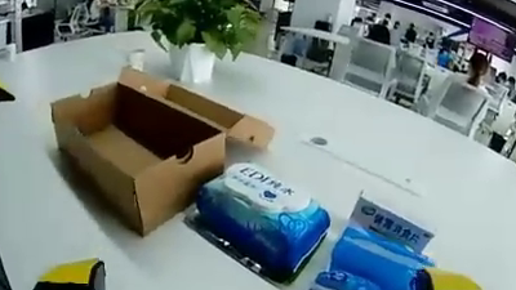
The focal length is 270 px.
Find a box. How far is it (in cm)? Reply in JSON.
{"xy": [143, 147], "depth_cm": 45.7}
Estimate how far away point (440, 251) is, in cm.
33.2
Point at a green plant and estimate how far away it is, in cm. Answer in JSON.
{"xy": [192, 14], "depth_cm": 67.6}
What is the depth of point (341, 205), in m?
0.411
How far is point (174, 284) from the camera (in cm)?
25.0
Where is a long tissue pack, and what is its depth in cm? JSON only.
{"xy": [270, 222], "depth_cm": 27.7}
